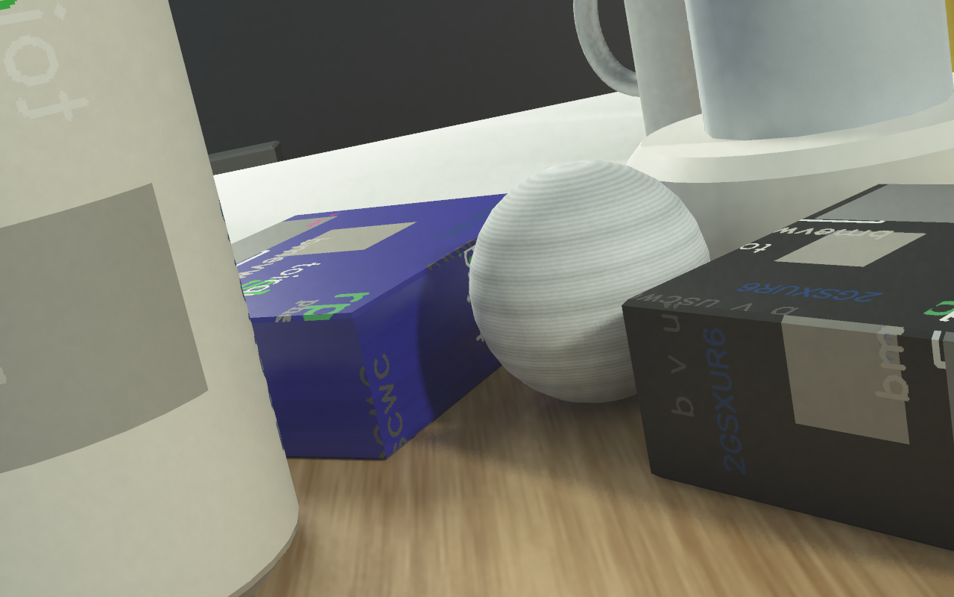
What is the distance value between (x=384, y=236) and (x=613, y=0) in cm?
353.1

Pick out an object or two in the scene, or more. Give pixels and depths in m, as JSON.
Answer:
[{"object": "ball", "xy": [576, 274], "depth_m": 0.195}]

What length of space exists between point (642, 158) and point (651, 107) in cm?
20.0

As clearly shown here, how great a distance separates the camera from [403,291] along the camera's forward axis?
218mm

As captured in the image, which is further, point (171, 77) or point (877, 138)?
point (877, 138)

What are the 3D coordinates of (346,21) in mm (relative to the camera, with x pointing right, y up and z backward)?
(-449, 955, -4199)

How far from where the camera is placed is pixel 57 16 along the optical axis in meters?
0.142

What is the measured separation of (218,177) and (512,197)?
48.6cm

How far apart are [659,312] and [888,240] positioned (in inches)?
1.45

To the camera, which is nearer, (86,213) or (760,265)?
(86,213)

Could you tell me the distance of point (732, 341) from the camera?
16.2 cm

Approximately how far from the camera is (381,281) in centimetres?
22.3

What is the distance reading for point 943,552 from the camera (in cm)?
14.7

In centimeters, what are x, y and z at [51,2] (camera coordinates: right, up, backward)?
(-4.9, 3.4, -14.2)

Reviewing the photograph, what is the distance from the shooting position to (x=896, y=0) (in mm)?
229

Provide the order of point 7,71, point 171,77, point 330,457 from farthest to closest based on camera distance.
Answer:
point 330,457 → point 171,77 → point 7,71

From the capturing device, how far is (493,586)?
0.528 feet

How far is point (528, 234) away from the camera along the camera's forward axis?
200 millimetres
